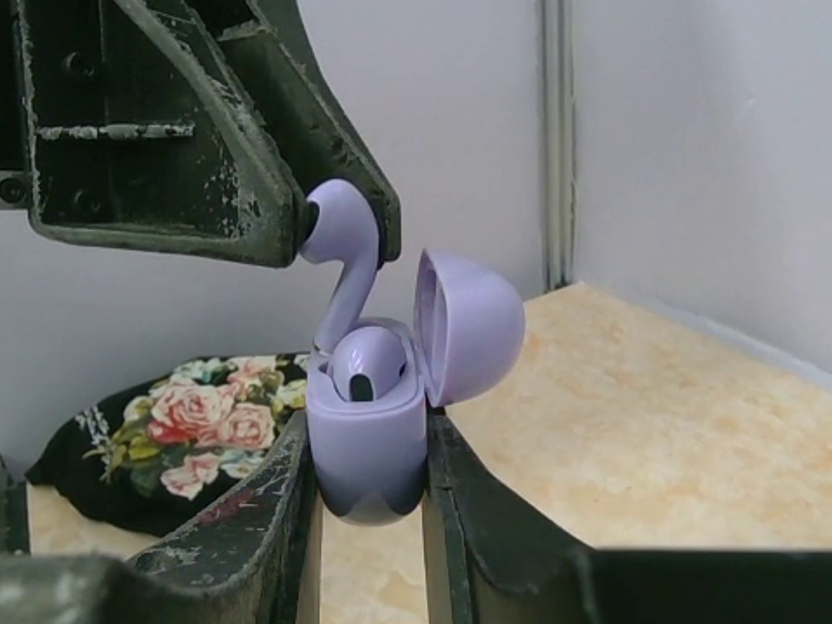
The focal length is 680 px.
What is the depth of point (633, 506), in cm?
54.3
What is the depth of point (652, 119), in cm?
76.4
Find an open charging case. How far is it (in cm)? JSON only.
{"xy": [365, 461], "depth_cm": 11.0}
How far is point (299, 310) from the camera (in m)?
0.813
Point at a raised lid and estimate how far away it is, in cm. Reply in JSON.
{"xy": [471, 329], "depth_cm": 11.0}
